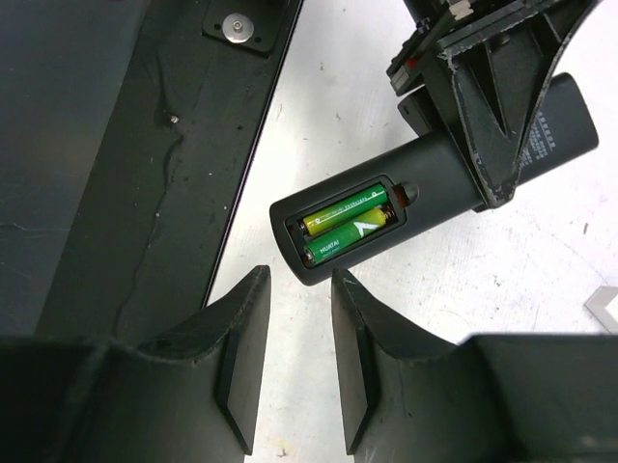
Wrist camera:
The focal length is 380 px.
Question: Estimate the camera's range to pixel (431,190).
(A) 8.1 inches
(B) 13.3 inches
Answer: (A) 8.1 inches

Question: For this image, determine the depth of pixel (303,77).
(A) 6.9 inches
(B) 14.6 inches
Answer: (B) 14.6 inches

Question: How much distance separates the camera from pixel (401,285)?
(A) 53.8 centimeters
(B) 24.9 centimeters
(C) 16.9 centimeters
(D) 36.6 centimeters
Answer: (D) 36.6 centimeters

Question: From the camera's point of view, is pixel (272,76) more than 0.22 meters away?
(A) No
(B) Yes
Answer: (B) Yes

